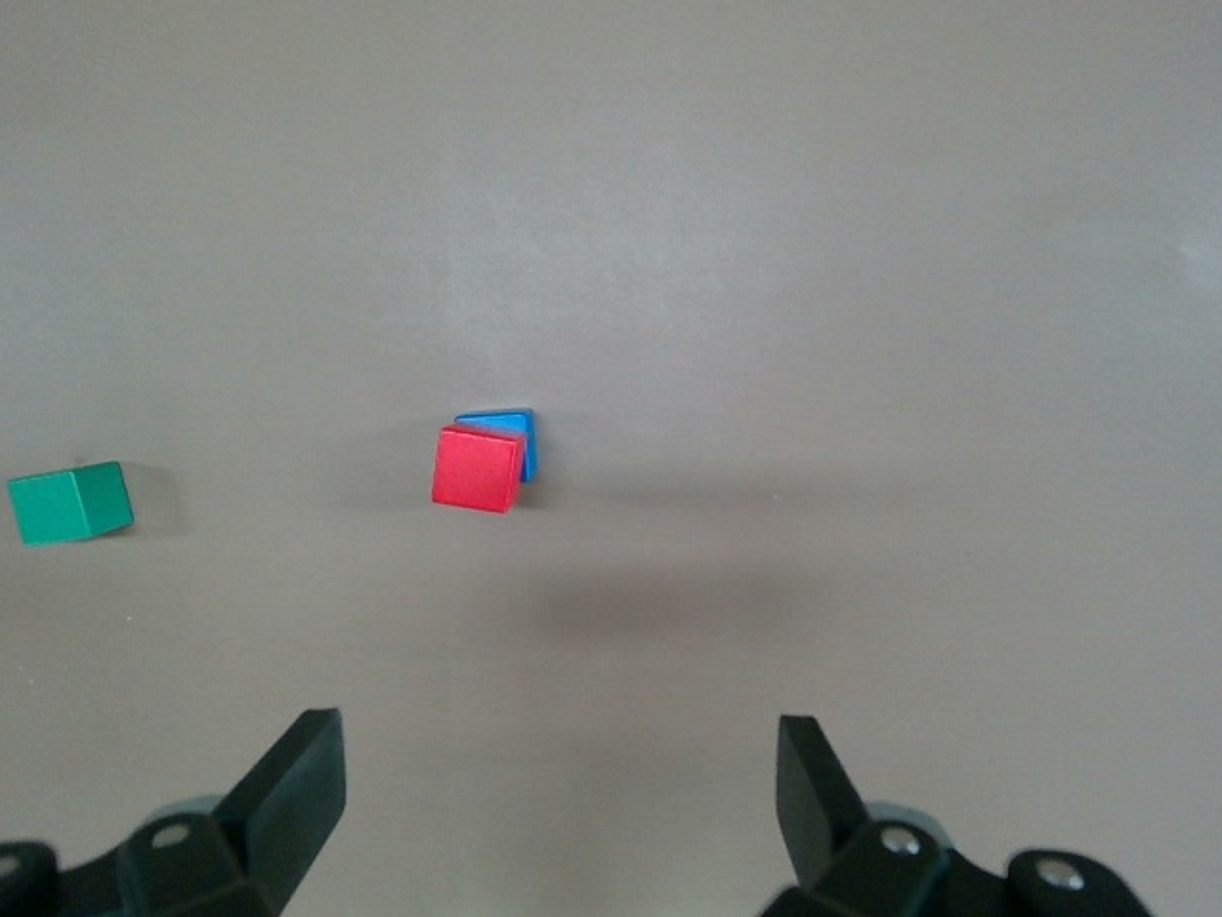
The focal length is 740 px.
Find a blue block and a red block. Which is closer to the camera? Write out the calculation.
Blue block: pixel (516, 419), depth ~ 51.5 cm
Red block: pixel (478, 472), depth ~ 46.4 cm
Depths: 46.4 < 51.5
Answer: red block
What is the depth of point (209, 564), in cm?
57.6
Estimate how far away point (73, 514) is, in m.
0.523
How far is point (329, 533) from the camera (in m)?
0.572
